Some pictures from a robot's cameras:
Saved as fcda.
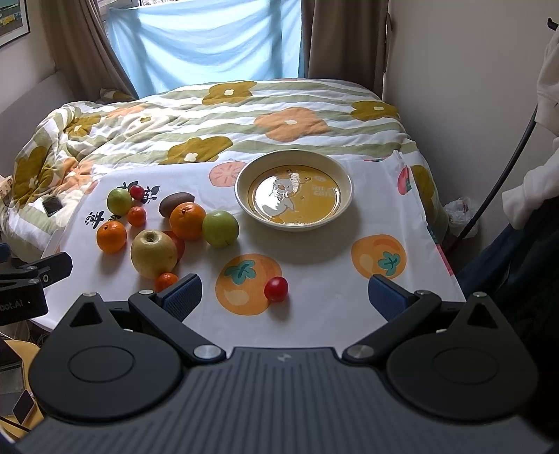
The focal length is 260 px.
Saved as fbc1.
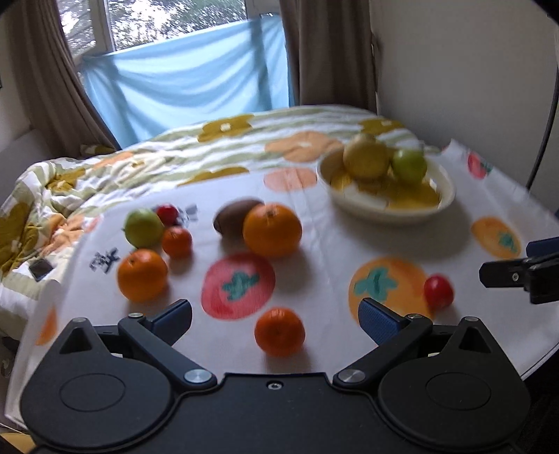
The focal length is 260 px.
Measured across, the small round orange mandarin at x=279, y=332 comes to 39 mm.
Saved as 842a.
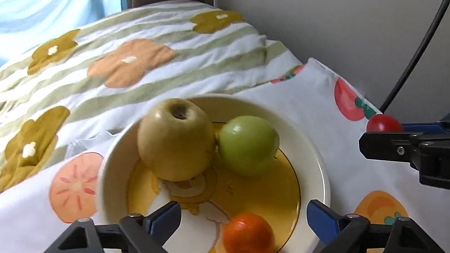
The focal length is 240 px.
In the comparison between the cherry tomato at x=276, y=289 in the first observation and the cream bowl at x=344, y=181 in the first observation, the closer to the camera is the cherry tomato.
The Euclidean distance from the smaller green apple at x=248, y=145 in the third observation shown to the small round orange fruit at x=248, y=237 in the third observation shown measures 77 mm.
